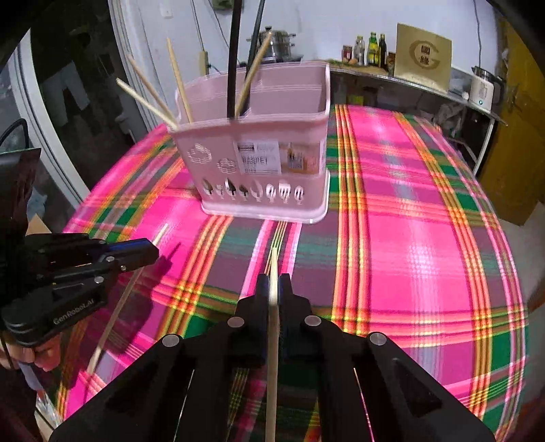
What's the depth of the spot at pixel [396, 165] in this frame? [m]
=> About 0.254m from the camera.
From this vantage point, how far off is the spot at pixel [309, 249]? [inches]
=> Depth: 7.4in.
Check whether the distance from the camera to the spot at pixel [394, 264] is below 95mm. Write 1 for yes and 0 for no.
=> 0
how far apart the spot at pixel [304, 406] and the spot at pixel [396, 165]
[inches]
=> Straight line: 12.1in.
